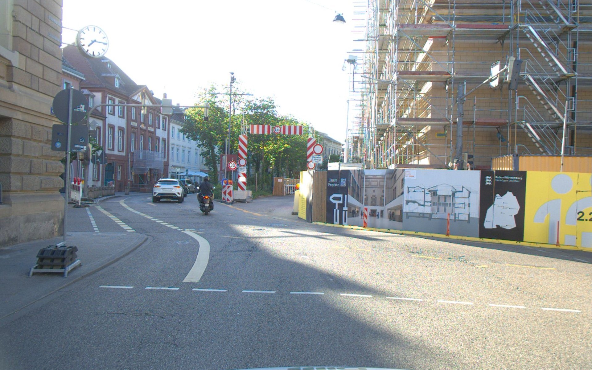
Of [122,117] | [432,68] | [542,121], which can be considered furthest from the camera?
[122,117]

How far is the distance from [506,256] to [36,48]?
12085mm

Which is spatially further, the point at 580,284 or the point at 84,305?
the point at 580,284

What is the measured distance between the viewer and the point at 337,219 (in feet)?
62.0

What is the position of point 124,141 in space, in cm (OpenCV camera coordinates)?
(-2123, -457, 5975)

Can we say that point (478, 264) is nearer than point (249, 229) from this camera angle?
Yes

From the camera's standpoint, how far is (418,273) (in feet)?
29.6

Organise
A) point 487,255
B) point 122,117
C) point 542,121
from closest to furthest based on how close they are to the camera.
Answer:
point 487,255 < point 542,121 < point 122,117

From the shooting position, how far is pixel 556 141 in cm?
2345

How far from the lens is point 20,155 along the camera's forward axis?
1124 cm

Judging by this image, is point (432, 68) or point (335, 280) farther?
point (432, 68)

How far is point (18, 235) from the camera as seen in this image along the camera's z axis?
1110 centimetres

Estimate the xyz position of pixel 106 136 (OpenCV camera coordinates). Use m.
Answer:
(-21.58, -4.84, 55.24)

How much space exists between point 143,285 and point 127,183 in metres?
56.2

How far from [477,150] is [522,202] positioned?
10.0 m

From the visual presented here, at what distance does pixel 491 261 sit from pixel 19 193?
10.6 metres

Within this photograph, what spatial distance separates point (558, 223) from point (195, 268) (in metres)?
10.6

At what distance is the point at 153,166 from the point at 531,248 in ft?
185

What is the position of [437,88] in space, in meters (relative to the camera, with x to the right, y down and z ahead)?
(6.64, -4.32, 24.18)

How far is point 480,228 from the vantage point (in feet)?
49.8

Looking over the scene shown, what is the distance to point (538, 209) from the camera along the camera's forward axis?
47.1 feet

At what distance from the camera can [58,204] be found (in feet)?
42.8

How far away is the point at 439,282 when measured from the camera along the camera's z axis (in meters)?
8.09
